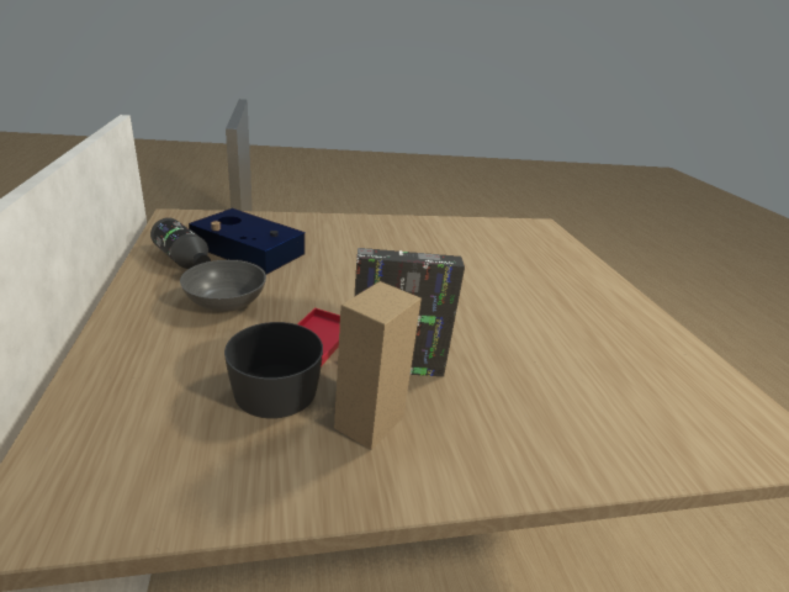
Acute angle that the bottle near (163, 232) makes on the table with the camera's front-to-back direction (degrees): 48
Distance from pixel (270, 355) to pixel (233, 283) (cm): 24.8
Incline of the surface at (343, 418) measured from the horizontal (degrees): 90
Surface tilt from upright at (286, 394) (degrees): 6
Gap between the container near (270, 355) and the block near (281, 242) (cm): 28.7
